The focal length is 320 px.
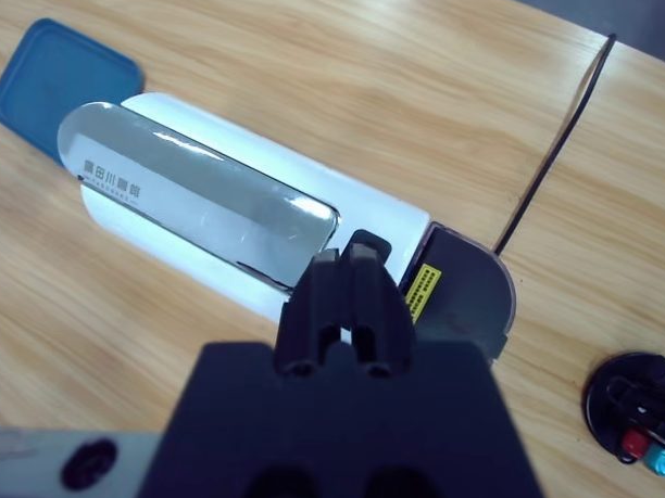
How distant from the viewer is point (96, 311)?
425 mm

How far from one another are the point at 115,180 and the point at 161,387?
0.32 m

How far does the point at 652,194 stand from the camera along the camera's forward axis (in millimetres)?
332

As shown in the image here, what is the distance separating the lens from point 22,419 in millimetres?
429

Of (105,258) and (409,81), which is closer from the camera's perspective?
(409,81)

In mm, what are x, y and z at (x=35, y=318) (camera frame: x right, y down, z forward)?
(-409, 96, 441)

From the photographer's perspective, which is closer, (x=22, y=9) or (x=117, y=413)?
(x=117, y=413)

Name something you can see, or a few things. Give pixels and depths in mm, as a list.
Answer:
- white coffee machine (245,241): 164 mm
- blue tray (54,73): 478 mm

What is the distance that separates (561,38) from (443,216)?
244 millimetres

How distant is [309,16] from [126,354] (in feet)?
1.61

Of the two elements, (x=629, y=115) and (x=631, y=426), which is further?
(x=629, y=115)

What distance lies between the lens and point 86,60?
1.543 ft

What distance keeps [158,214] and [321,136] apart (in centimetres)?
26.9

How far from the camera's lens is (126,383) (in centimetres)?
40.7

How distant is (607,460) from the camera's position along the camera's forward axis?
1.014 ft

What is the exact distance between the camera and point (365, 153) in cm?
39.2

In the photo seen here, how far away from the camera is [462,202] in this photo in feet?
1.20

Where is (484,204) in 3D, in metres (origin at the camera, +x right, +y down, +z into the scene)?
(0.170, -0.050, 0.361)
